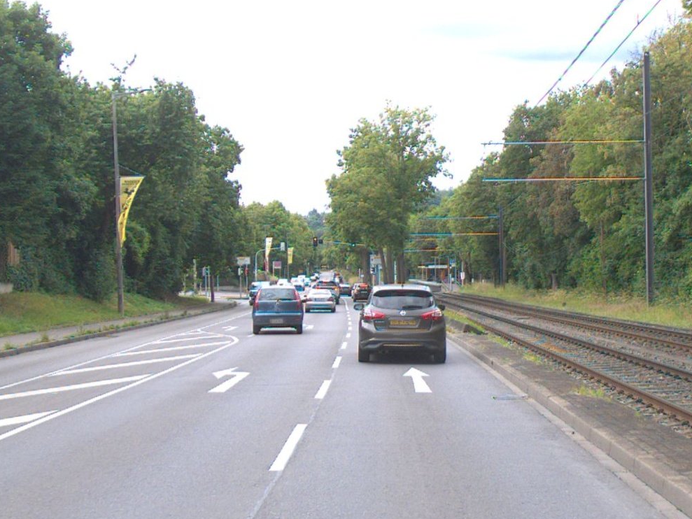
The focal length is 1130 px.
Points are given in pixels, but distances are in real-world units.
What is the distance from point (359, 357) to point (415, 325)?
9.20 ft

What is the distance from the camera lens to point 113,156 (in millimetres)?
60421

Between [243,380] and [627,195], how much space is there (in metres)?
40.3

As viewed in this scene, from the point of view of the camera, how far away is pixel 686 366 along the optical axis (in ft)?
70.4

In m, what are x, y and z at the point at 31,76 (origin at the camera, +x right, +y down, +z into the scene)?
(-12.37, -6.88, 45.62)

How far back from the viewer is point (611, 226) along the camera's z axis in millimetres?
58684

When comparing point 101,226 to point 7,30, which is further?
point 101,226

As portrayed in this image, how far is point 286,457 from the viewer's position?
10.1 m

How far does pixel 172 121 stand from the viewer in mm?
60206

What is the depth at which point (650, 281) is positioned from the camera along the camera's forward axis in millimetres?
50289

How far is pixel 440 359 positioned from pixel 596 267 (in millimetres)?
45366

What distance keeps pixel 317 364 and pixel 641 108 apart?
34490mm

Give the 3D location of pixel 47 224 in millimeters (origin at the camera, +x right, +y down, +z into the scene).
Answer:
(-12111, -1355, 46877)

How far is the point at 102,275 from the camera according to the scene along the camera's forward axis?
60.8 m

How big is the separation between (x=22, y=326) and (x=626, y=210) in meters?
29.2

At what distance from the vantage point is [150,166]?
6208cm

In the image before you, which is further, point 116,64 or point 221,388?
point 116,64

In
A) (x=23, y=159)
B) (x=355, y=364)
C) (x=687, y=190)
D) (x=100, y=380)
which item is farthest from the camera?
(x=687, y=190)

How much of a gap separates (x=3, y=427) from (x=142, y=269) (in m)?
64.1

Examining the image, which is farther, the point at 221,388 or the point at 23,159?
the point at 23,159

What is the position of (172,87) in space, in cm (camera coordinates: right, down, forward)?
(-911, -863, 6042)

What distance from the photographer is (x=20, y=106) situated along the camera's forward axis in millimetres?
43955

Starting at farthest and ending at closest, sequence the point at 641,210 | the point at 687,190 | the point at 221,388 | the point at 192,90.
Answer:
the point at 192,90
the point at 641,210
the point at 687,190
the point at 221,388
